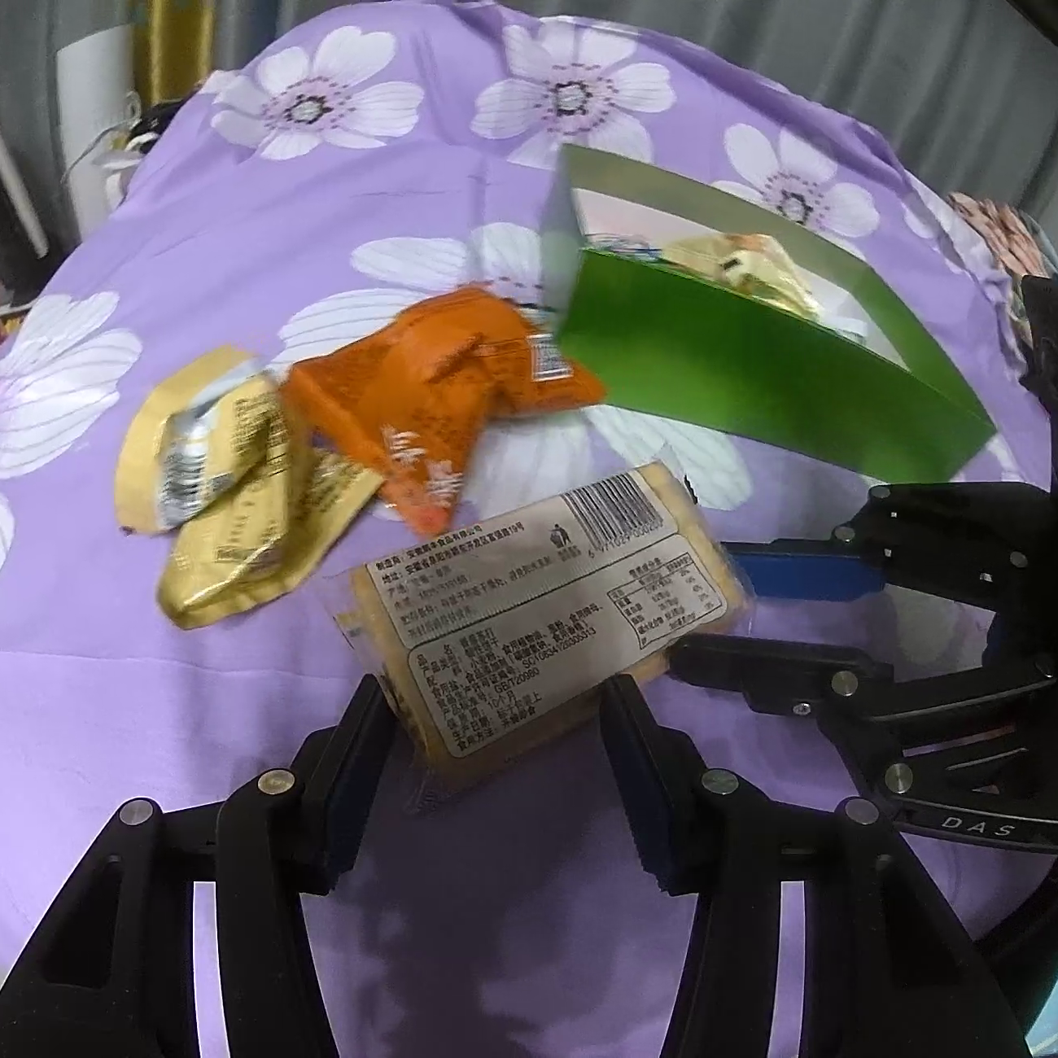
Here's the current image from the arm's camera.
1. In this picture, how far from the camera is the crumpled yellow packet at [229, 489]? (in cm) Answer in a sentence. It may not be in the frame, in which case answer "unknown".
In camera coordinates, the crumpled yellow packet at [229, 489] has a depth of 12.0 cm.
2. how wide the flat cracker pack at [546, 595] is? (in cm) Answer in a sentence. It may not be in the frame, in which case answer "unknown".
The estimated width of the flat cracker pack at [546, 595] is 4.8 cm.
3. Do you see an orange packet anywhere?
Yes
